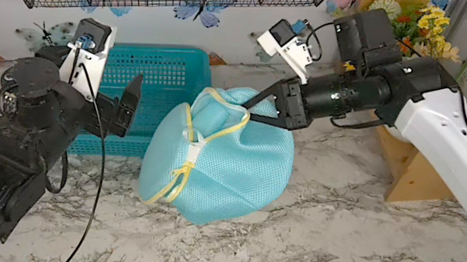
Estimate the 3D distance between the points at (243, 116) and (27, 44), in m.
0.713
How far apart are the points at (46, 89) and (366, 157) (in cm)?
80.0
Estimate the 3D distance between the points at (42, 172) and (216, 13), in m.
0.748
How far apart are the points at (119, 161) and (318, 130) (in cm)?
43.9
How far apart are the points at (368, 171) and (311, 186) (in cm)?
12.9
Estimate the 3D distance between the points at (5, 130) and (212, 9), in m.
0.750
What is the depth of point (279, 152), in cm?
70.9
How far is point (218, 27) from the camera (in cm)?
117.8
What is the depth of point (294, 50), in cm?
70.0
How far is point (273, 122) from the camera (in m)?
0.714
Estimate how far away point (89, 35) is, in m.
0.550
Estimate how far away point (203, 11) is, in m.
1.152
